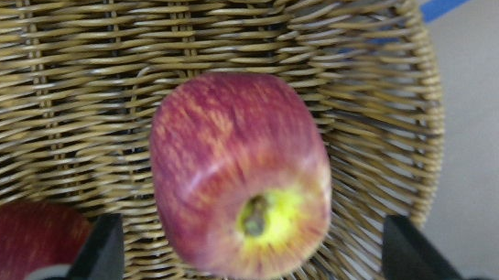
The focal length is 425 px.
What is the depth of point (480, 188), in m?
0.232
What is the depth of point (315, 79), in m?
0.191
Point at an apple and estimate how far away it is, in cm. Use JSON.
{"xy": [237, 173], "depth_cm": 12.5}
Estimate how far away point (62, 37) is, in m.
0.172
